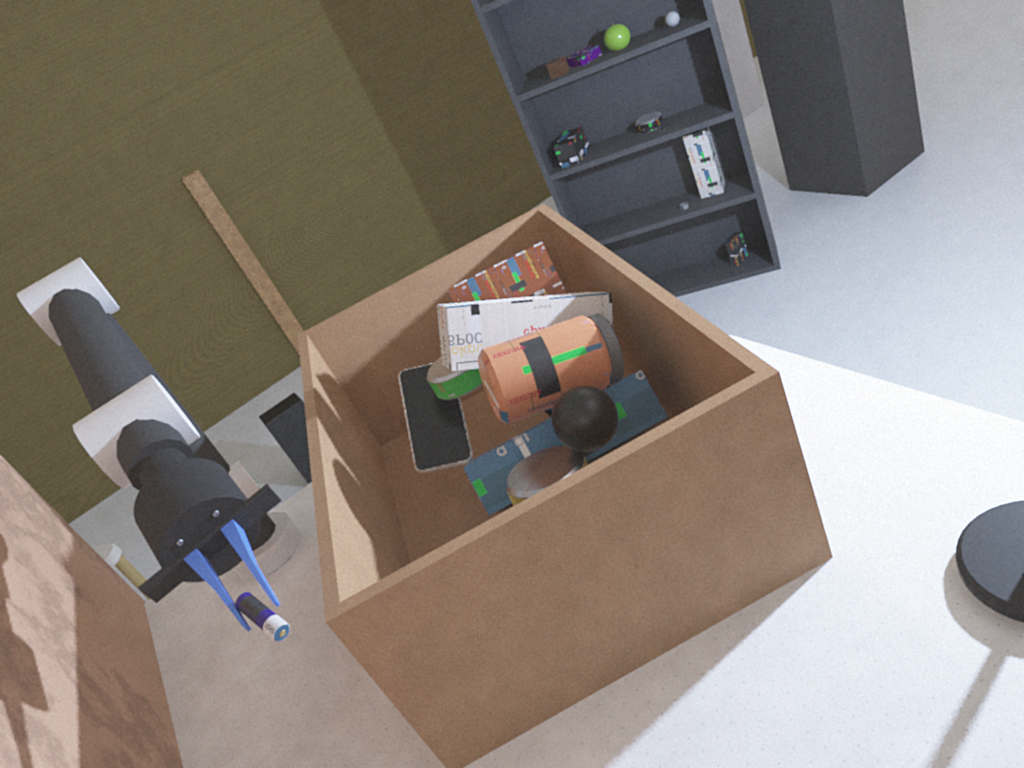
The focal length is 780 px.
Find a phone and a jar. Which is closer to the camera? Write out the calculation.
Phone: pixel (433, 424), depth ≈ 100.8 cm
Jar: pixel (549, 365), depth ≈ 79.6 cm
Depths: 79.6 < 100.8
Closer: jar
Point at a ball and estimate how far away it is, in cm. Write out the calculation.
Pixel: (585, 418)
Edges: (561, 395), (608, 441)
Size in the image = √((608 - 561)² + (441 - 395)²) = 66 px
Real size ≈ 6.4 cm
Depth = focal length × real size / size in the image = 780 × 6.4 / 66 = 75.6 cm
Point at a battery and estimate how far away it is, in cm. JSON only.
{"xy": [262, 616], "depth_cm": 56.4}
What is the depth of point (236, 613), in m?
0.576
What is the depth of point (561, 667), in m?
0.683
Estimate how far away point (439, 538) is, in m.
0.972
